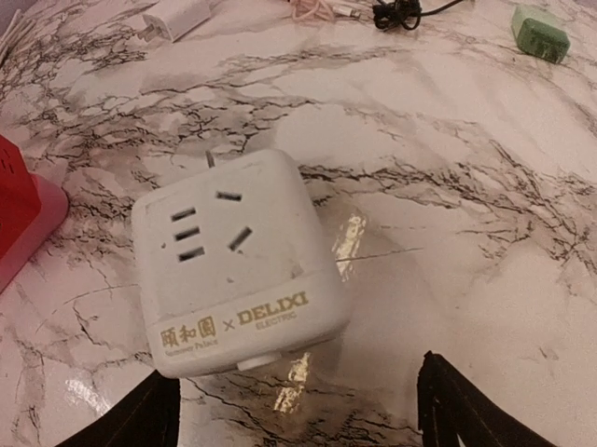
Which would a vertical shutter slit moving right-to-left across the frame expose first, the white square socket adapter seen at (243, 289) or the red cube socket? the white square socket adapter
Reading the image line by line, starting at the top like a page of text, which of the red cube socket or the white square socket adapter comes earlier? the red cube socket
If the wrist rolled 180 degrees so the camera is upside down, would the red cube socket show up to the right or left of the white square socket adapter? right
With +z pointing forward from the camera, does the white square socket adapter have the lesser z coordinate compared with the red cube socket? yes
